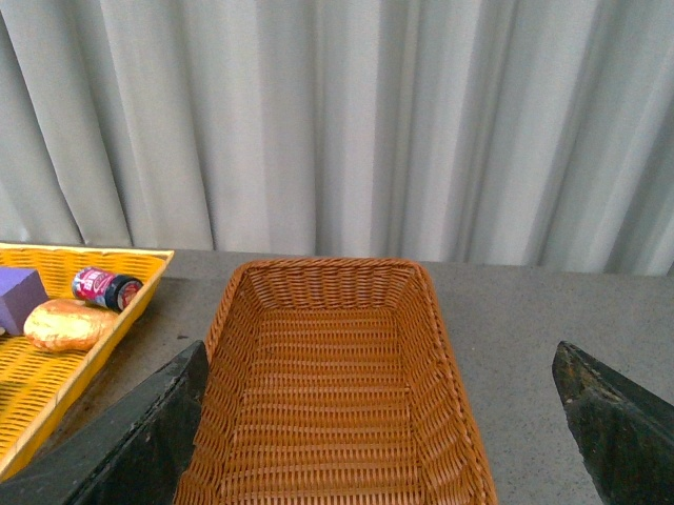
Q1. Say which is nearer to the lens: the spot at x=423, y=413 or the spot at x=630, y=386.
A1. The spot at x=630, y=386.

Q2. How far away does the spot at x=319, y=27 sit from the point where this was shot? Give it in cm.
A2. 56 cm.

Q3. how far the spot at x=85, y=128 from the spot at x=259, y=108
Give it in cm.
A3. 26 cm.

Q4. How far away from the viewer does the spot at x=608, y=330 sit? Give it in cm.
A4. 55 cm.

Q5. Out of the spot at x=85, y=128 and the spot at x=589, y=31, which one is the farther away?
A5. The spot at x=85, y=128.

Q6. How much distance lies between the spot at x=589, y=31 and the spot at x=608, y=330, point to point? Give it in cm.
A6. 38 cm.

